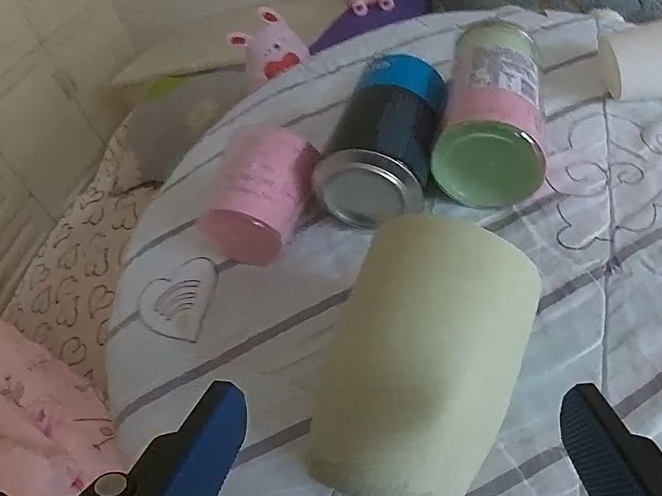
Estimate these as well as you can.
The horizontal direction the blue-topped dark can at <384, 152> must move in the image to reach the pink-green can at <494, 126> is right.
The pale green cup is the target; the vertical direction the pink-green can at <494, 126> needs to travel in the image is down.
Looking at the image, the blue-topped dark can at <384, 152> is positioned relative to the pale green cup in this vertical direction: up.
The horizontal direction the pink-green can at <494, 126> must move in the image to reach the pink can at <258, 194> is left.
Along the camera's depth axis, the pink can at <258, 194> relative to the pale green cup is farther.
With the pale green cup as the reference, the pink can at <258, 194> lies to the left in the picture.
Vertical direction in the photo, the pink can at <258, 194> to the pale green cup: down.
